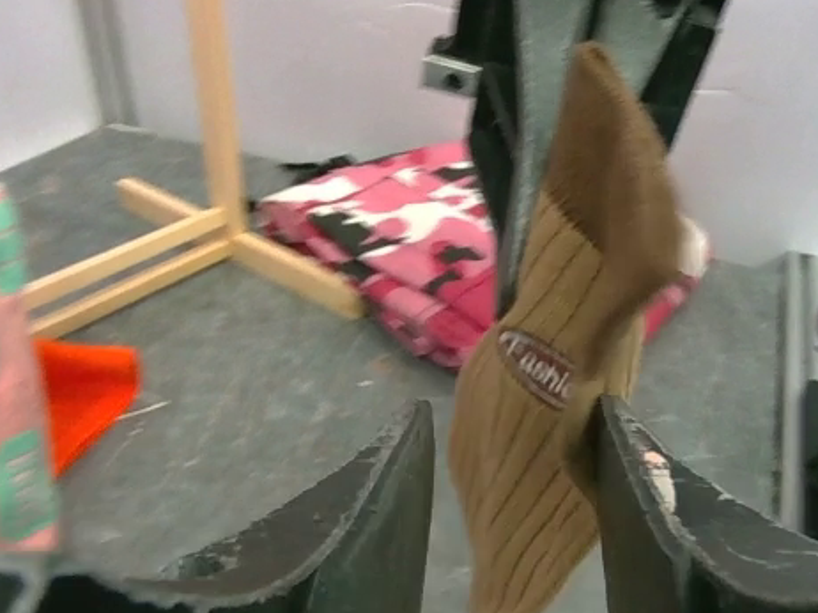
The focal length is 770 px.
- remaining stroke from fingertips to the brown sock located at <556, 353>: 0.7 in
